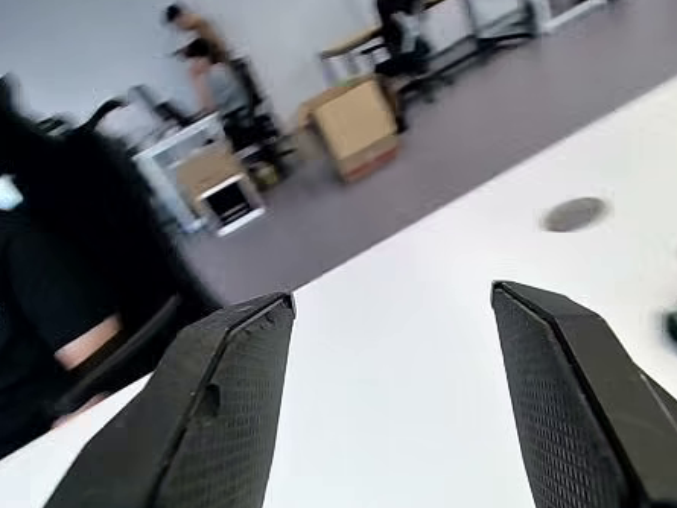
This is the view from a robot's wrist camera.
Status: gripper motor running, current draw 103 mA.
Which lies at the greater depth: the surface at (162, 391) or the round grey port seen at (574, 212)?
The round grey port seen at (574, 212)
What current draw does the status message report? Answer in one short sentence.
The reported current draw is 103 mA.
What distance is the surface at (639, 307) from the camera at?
28.1 cm
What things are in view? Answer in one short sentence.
There is a white table, two dark gripper fingers, cardboard boxes, office chairs, desks and some people.
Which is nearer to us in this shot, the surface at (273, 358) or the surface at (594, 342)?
The surface at (594, 342)
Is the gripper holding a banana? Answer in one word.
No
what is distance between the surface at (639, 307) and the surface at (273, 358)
28.0 cm
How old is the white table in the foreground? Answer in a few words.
Can't tell from the photo.
